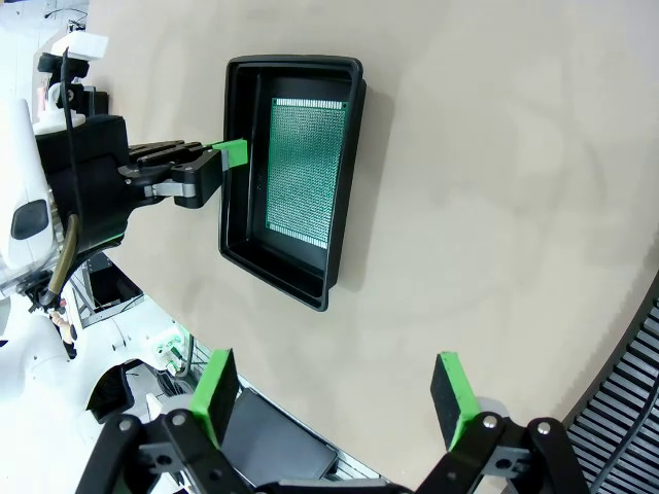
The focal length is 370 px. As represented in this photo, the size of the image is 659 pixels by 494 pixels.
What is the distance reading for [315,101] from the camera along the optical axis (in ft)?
0.891

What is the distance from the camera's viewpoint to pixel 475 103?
0.204 m

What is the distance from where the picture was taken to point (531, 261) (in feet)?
0.688

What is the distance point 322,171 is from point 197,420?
225mm

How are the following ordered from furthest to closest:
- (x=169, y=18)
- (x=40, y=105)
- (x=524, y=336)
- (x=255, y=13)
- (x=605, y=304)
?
(x=40, y=105) → (x=169, y=18) → (x=255, y=13) → (x=524, y=336) → (x=605, y=304)

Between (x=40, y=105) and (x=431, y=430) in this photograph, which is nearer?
(x=431, y=430)

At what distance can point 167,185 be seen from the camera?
0.231 meters

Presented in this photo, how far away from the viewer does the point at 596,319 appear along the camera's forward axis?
0.190 meters

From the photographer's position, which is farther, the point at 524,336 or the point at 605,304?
the point at 524,336

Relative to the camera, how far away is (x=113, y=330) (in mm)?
724

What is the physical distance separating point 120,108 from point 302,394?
0.501m

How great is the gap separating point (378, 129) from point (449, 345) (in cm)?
16.5

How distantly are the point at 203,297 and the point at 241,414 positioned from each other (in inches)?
14.32

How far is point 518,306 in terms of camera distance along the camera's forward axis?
0.222 meters

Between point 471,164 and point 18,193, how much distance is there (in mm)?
255

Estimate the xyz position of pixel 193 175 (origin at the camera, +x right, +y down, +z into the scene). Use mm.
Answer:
(-92, -53, 228)

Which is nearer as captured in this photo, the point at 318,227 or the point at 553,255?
the point at 553,255

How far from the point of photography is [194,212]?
1.368 feet

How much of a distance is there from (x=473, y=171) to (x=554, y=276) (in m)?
0.084

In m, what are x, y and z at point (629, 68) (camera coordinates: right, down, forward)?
(0.164, -0.104, 0.139)

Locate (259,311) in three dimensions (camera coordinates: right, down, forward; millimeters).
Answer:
(-79, 60, 389)

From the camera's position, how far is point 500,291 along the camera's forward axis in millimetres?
228

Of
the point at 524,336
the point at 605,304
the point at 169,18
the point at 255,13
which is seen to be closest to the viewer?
the point at 605,304
